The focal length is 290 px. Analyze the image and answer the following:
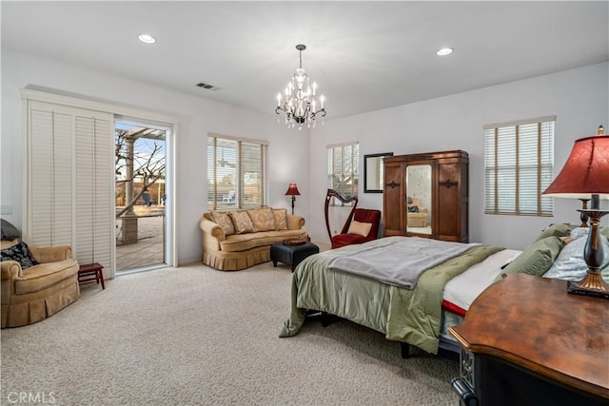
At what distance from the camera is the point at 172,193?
4840mm

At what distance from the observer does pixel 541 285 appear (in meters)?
1.40

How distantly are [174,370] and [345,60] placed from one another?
3657 millimetres

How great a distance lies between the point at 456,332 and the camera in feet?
3.16

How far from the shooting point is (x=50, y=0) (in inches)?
98.6

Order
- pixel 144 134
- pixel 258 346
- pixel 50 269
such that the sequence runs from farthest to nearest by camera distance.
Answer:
pixel 144 134 > pixel 50 269 > pixel 258 346

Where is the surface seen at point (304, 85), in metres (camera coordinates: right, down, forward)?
(0.01, -1.81, 4.45)

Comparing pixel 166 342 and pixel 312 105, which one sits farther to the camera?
pixel 312 105

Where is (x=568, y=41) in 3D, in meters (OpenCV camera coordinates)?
(2.87, -1.76, 3.16)

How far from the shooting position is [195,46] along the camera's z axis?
3.28 metres

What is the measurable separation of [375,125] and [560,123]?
2.88 meters

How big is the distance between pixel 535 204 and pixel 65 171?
21.1 feet

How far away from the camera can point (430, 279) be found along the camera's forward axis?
2080 mm

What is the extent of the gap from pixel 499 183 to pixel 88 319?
559cm

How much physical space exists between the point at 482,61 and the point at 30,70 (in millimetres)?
5599

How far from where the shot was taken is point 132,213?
6617 mm

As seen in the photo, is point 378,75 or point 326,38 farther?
point 378,75

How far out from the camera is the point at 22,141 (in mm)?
3463

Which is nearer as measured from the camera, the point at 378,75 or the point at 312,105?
the point at 312,105

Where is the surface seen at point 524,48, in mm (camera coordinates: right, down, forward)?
(2500, -1760, 3301)

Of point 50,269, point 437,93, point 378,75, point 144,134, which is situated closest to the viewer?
point 50,269

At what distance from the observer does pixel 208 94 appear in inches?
196

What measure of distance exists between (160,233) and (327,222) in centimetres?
462
